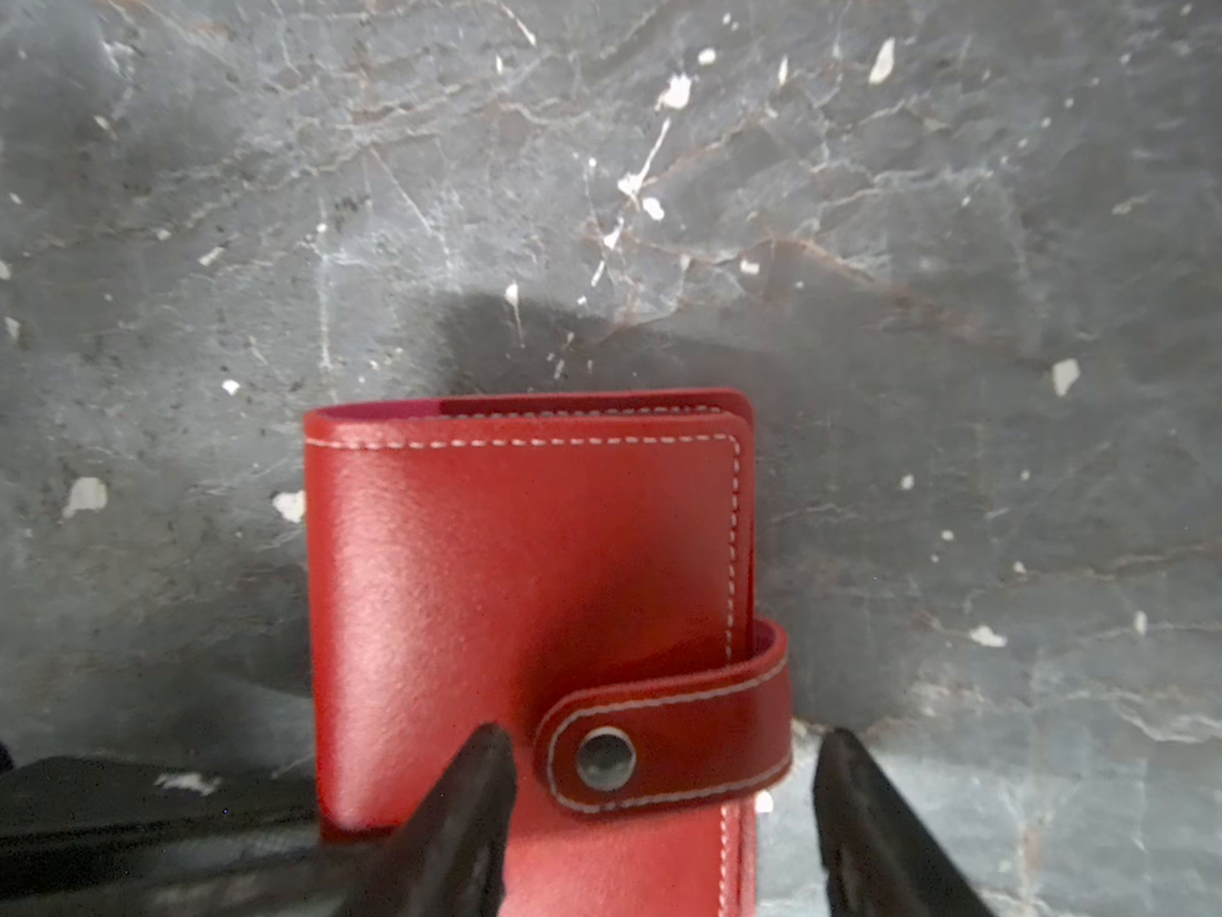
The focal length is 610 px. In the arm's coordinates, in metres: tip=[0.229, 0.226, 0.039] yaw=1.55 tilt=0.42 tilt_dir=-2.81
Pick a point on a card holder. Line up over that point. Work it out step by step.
Card holder: at (519, 570)
Going straight down, the gripper lands at: (660, 753)
Offset right in the image ≈ -0.023 m
Offset up in the image ≈ 0.026 m
Image right, in the arm's axes = (cos(yaw), sin(yaw)) = (cos(1.55), sin(1.55)) = (0.021, 1.000)
Image up, in the arm's axes = (-sin(yaw), cos(yaw)) = (-1.000, 0.021)
Move = offset right · image right + offset up · image up = -0.023 · (0.021, 1.000) + 0.026 · (-1.000, 0.021) = (-0.026, -0.022) m
New position = tip + move = (0.229, 0.226) + (-0.026, -0.022) = (0.203, 0.204) m
Length of the move = √((-0.026)² + (-0.022)²) = 0.034 m
Lined up already (within 0.02 m)? 0.034 ≥ 0.02, so no
